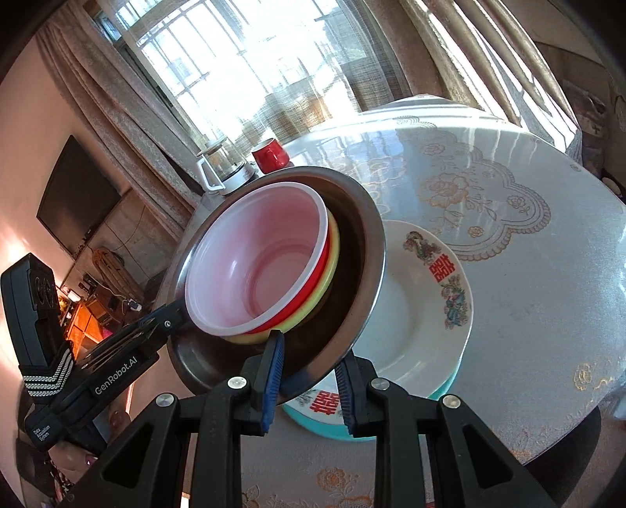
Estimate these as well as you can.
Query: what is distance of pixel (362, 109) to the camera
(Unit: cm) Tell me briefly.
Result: The range from the camera to pixel (362, 109) is 89.5 centimetres.
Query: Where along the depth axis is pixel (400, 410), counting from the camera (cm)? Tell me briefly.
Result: The z-distance from the camera to pixel (400, 410) is 6.0 centimetres.
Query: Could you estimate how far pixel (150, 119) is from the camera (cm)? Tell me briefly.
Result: The distance from the camera to pixel (150, 119) is 73.6 centimetres.
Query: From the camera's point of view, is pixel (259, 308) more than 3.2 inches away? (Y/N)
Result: Y
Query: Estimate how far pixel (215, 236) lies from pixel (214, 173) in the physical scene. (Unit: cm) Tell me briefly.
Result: Measured in 3D, the distance from pixel (214, 173) to pixel (215, 236) is 53.6 centimetres.
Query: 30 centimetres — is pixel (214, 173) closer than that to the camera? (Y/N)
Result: N
